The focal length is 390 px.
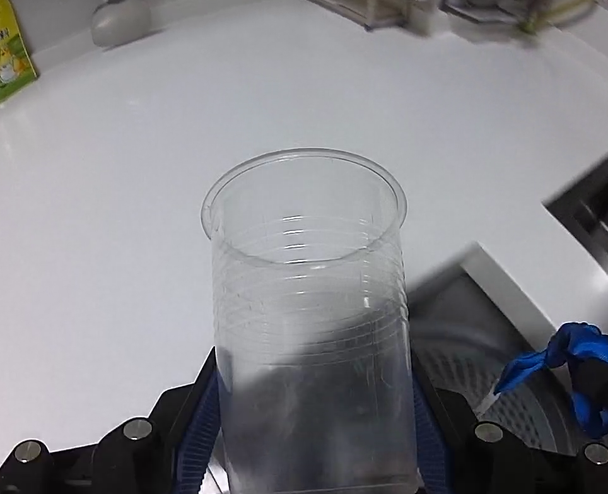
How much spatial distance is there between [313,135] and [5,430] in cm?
35.3

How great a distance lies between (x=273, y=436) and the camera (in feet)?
0.273

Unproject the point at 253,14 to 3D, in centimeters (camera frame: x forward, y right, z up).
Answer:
(56.7, -8.8, 39.5)

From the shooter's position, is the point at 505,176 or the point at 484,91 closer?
the point at 505,176

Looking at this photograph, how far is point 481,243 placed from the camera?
0.280 metres

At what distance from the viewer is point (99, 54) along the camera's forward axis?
0.497 meters

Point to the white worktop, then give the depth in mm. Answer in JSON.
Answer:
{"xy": [74, 190], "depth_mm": 309}

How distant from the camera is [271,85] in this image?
40.9cm

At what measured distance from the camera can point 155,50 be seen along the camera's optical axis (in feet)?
1.596

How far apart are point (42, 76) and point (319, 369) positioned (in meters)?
0.654

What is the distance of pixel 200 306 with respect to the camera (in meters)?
0.244

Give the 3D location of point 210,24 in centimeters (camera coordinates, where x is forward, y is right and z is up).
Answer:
(54.0, -15.2, 36.0)

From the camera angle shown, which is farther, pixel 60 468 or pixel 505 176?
pixel 505 176

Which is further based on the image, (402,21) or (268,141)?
(402,21)

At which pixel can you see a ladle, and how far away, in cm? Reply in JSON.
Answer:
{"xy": [118, 7], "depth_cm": 43.3}

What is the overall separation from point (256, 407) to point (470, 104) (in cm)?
43.0

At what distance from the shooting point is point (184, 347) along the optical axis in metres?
0.227

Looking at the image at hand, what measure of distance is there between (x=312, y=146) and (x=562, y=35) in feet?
2.135

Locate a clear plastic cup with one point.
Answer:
(308, 317)

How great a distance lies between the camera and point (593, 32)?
0.504m
